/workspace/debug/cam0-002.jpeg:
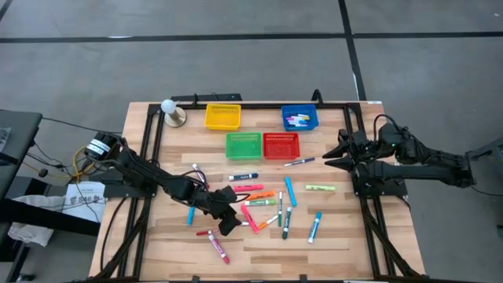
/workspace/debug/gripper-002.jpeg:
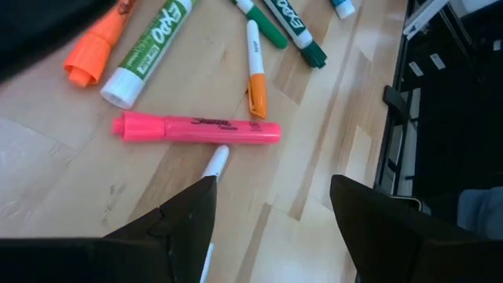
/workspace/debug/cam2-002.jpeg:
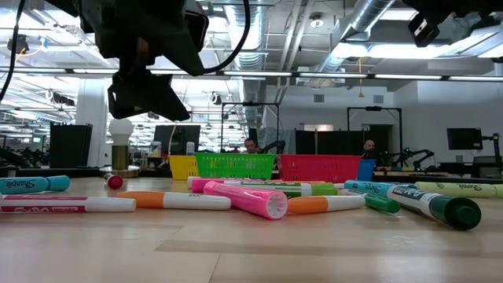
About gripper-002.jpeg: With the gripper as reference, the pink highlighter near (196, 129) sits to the left.
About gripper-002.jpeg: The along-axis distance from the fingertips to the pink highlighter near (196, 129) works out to 6.7 cm.
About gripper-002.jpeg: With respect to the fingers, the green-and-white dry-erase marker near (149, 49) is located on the left.
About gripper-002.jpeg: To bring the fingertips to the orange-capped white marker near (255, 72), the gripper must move 0.8 cm to the left, 3.9 cm up and 12.5 cm forward.
